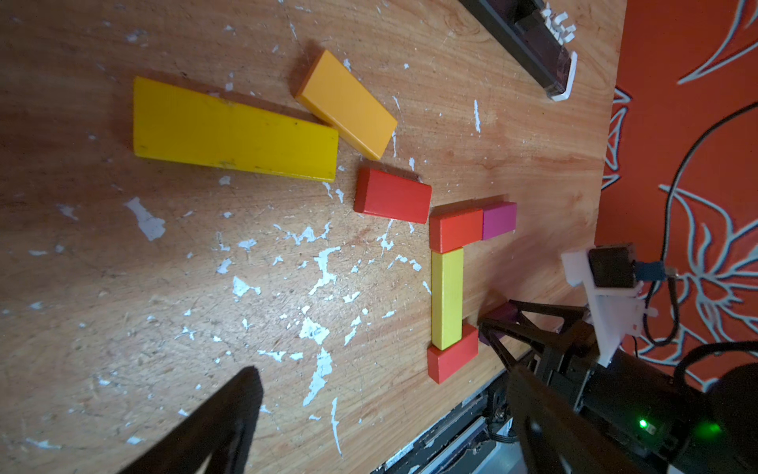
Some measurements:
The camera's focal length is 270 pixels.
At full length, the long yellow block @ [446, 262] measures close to 8.8cm.
